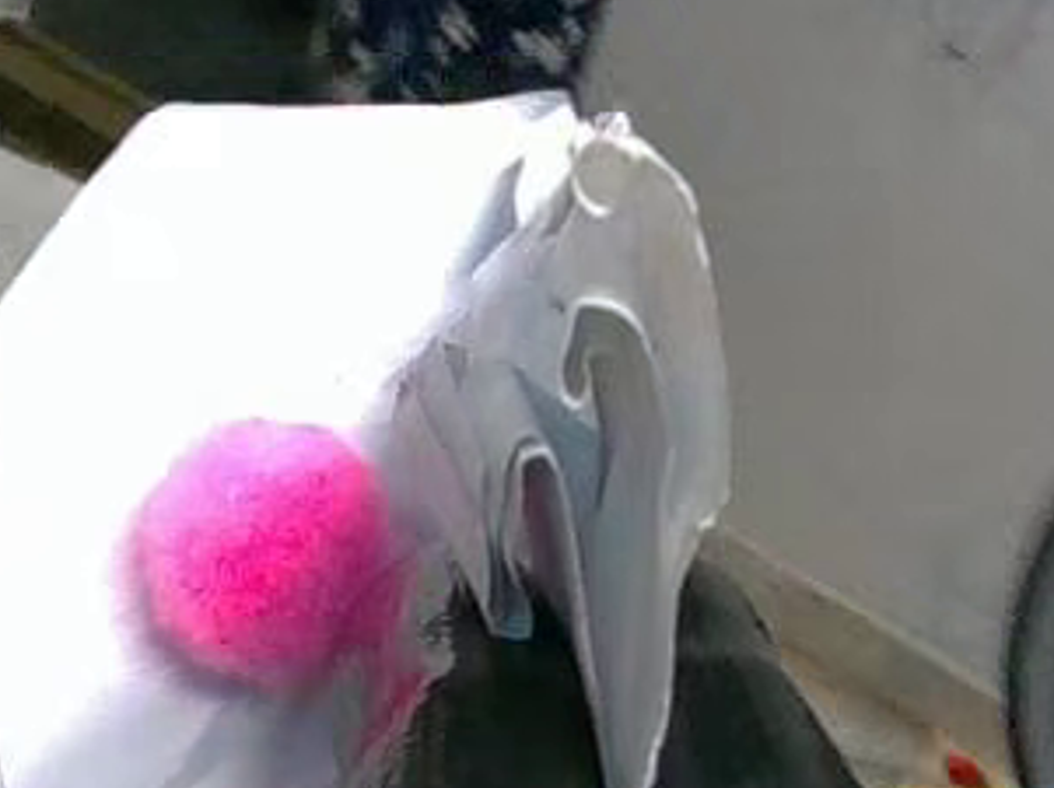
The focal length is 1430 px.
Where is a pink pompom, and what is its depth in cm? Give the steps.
Position in the image: (260, 541)
Endpoints: (237, 426), (295, 685)
Size in pixels = √((295 − 237)² + (685 − 426)²) = 265 px
Real size ≈ 2.1 cm
Distance = focal length × real size ÷ size in pixels = 1430 × 2.1 ÷ 265 = 11.3 cm
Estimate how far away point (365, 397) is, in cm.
11.8
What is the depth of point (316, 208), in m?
0.124
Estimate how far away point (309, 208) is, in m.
0.124
